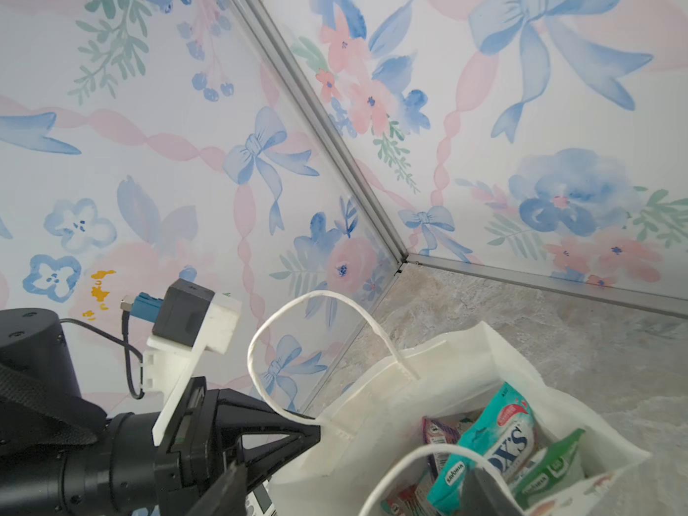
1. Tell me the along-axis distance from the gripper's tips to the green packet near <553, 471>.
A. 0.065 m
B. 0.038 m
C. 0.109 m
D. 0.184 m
C
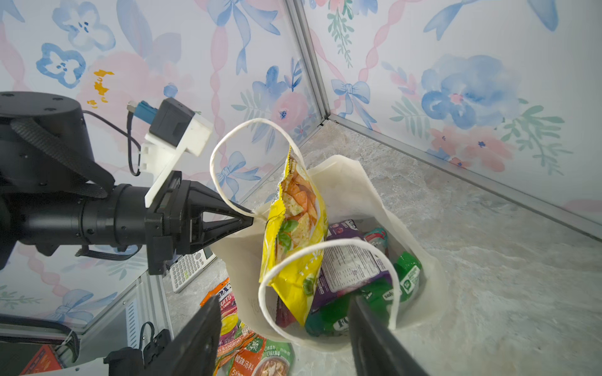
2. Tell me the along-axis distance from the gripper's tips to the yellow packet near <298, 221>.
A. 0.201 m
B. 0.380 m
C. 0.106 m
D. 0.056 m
C
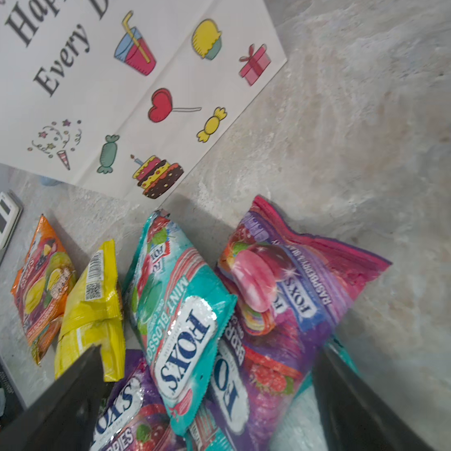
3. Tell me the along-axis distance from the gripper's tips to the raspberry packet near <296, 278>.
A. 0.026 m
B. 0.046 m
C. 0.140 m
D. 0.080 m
D
